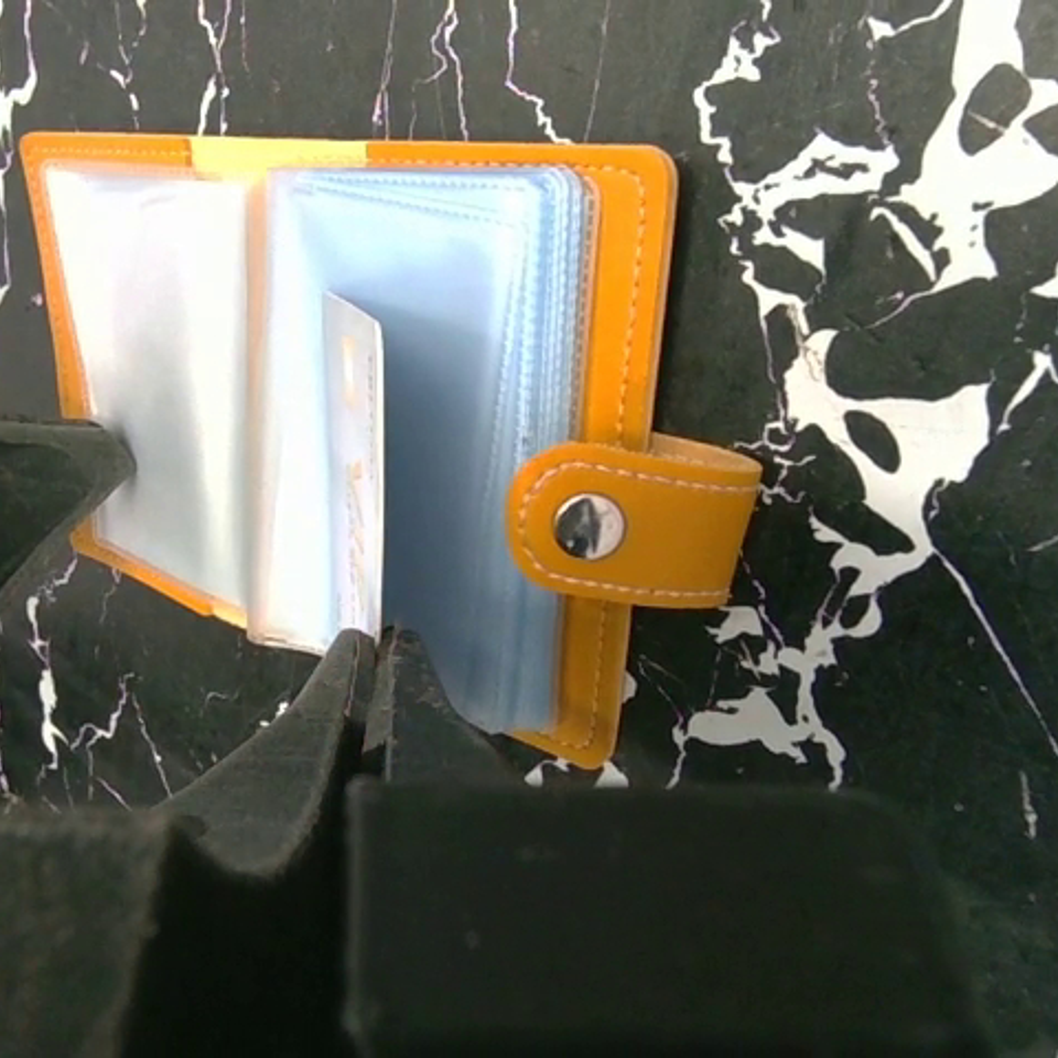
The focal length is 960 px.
[INFO] the orange leather near 682,486 - width: 21 millimeters
[INFO] real length of the orange leather near 682,486: 33 millimeters
